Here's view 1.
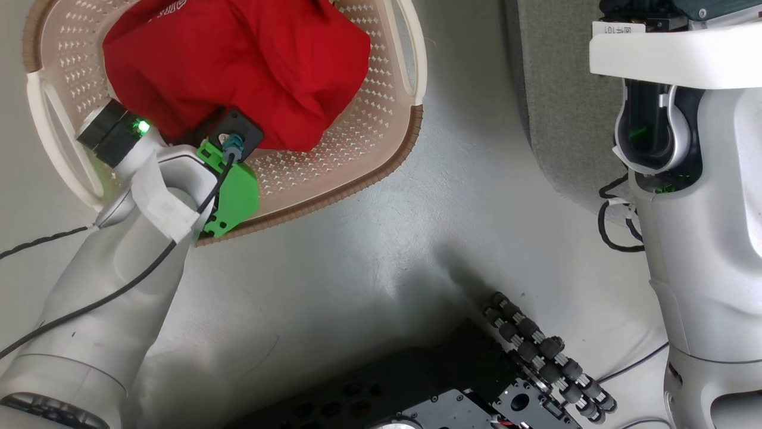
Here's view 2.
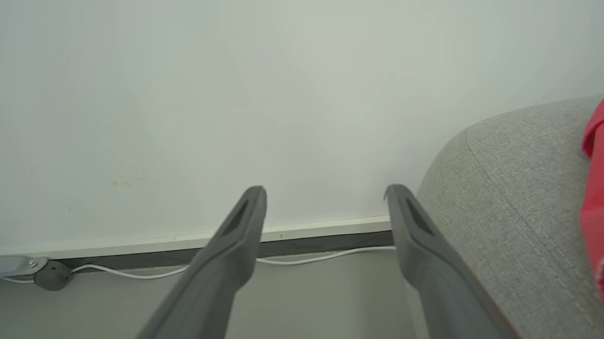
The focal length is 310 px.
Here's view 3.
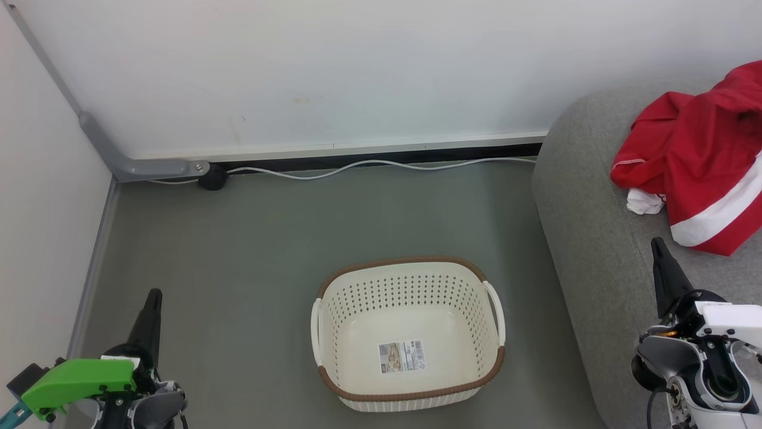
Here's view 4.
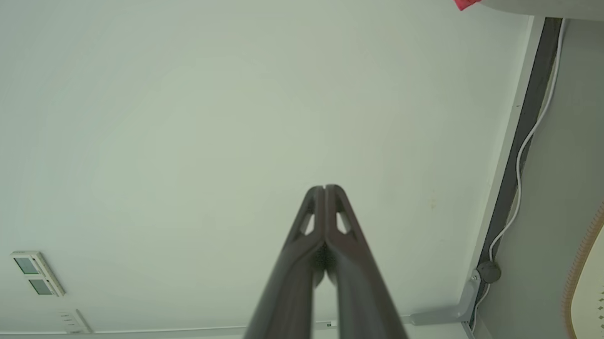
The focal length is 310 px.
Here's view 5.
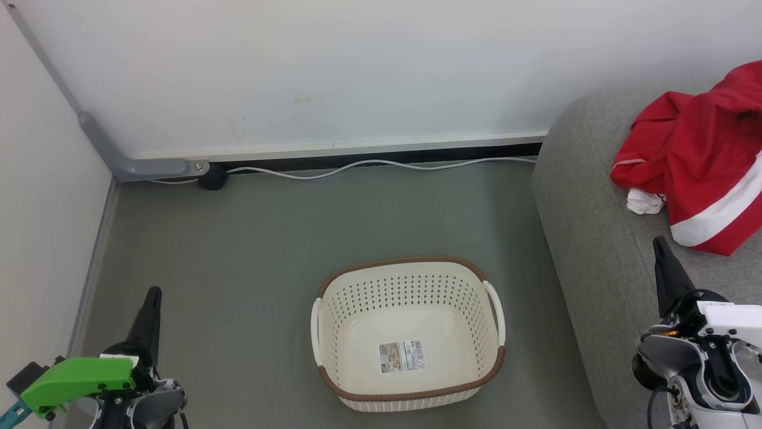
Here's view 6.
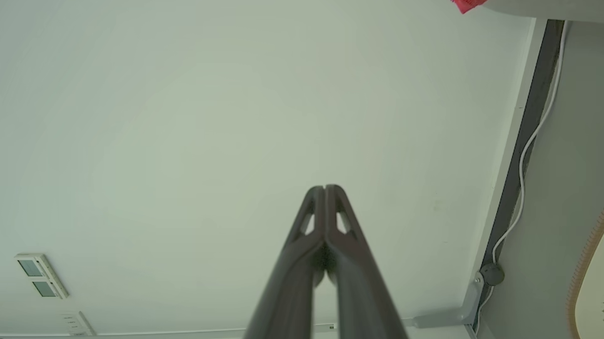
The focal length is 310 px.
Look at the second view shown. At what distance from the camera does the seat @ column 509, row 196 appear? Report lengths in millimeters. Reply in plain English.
From where the picture was taken, the seat @ column 509, row 196 is about 179 mm away.
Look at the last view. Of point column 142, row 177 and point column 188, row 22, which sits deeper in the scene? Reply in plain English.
Given point column 142, row 177 and point column 188, row 22, the farther one from the lens is point column 142, row 177.
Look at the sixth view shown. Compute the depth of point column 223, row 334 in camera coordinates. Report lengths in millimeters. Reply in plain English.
The image puts point column 223, row 334 at a depth of 920 mm.
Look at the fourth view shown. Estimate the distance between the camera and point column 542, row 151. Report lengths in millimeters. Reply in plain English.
The estimated depth of point column 542, row 151 from the camera is 602 mm.
